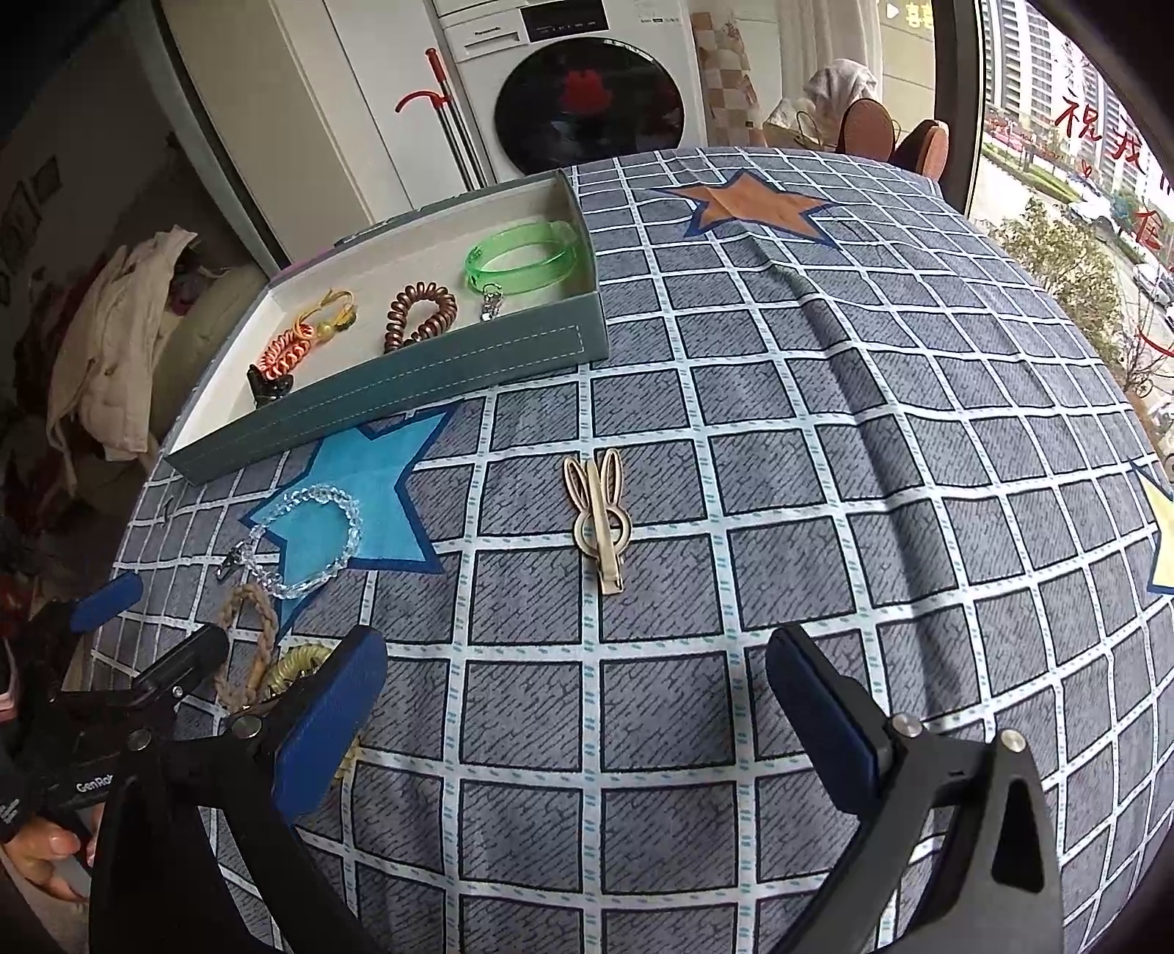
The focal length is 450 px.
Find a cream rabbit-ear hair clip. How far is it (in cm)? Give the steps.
Pixel: (593, 488)
Edge pixels: (573, 527), (629, 518)
Size in the image = sqrt((629 - 573)^2 + (527 - 518)^2) = 57 px
True size ≈ 1.9 cm
Depth = focal length * true size / size in the image = 450 * 1.9 / 57 = 15.0 cm
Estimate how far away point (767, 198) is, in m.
0.27
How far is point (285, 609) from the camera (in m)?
0.16
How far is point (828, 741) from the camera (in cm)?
7.1
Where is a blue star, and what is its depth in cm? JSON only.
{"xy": [365, 461], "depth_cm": 19.7}
